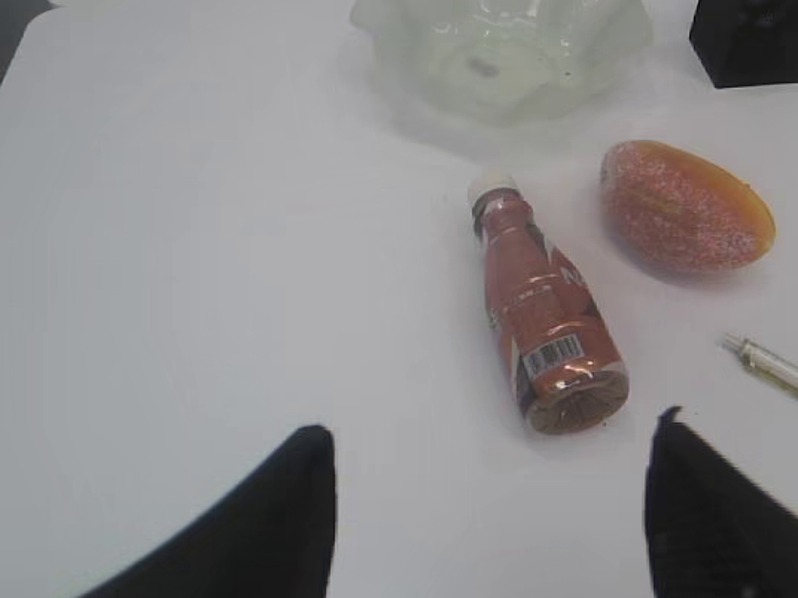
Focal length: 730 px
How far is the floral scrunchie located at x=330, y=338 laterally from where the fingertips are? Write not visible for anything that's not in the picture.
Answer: not visible
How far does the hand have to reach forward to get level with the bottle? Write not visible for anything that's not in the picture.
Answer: approximately 23.8 cm
